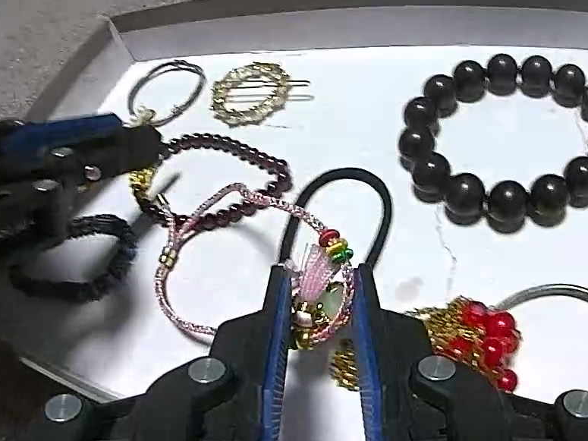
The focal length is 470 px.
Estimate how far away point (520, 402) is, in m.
0.070
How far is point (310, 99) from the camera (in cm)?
21.3
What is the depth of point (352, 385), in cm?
12.7
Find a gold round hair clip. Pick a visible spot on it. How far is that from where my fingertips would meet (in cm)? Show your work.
Where the fingertips would meet: pixel (320, 297), depth ~ 12.9 cm
Gold round hair clip: pixel (251, 94), depth ~ 22.6 cm
Ahead = object depth - fingertip depth = 22.6 - 12.9 = 9.7 cm
Right of the fingertips ~ -3.3 cm
Down from the fingertips ~ -7.3 cm
Straight-line distance = sqrt(ahead**2 + right**2 + down**2) = sqrt(9.7**2 + (-3.3)**2 + (-7.3)**2) = 12.6 cm
